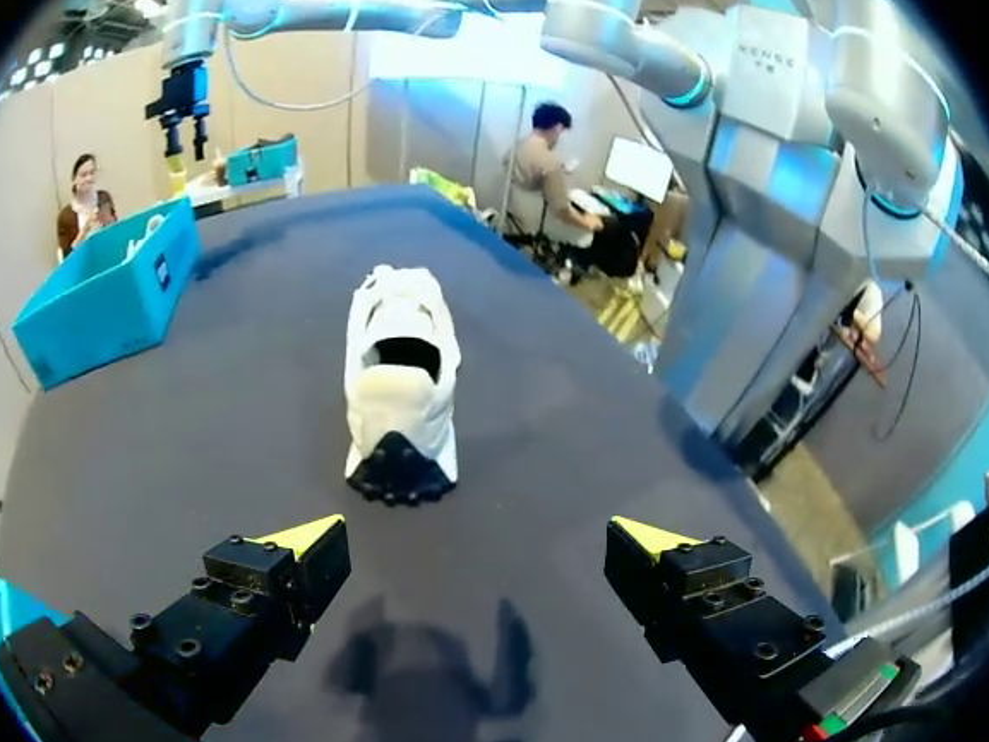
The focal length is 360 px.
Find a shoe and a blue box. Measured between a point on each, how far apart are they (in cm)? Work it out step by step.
Shoe: pixel (420, 424), depth ≈ 23.6 cm
Blue box: pixel (252, 163), depth ≈ 119.1 cm
Difference across the image ≈ 145.3 cm
Depth difference = 119.1 − 23.6 = 95.5 cm
Total distance = √(difference across the image² + depth difference²) = √(145.3² + 95.5²) = 173.9 cm
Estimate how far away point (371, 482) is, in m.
0.266
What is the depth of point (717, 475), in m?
0.337
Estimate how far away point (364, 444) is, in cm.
24.3
